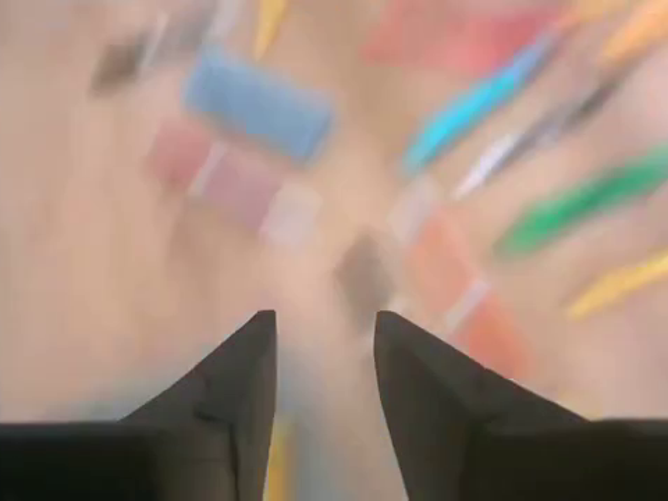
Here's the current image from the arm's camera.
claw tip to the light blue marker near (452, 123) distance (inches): 11
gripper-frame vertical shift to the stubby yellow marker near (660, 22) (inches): 4 up
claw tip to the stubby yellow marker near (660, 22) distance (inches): 17
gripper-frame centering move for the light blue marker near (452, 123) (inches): 4 right and 1 up
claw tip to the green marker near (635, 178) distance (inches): 12
